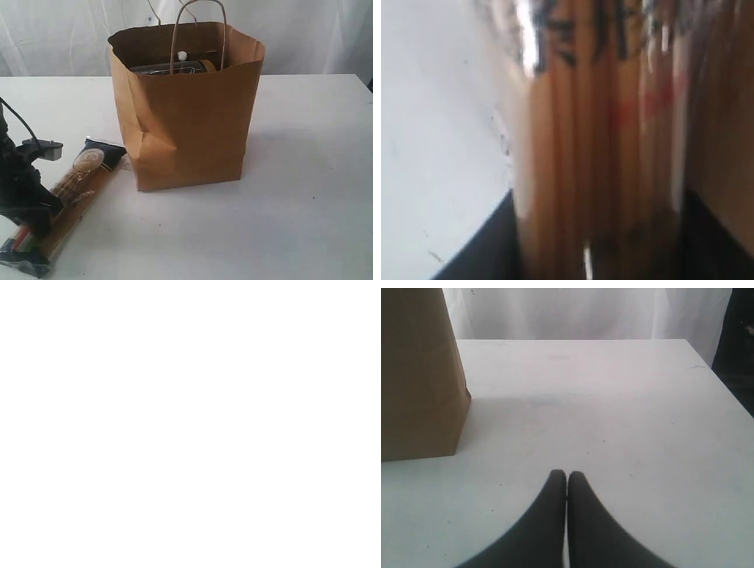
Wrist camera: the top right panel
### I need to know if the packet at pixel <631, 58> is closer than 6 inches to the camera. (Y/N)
Y

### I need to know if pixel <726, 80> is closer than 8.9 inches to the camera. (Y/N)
Y

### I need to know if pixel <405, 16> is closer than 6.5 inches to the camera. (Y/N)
Y

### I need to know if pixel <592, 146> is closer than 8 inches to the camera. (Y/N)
Y

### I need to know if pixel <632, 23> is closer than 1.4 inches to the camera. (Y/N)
N

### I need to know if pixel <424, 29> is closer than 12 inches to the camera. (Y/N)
Y

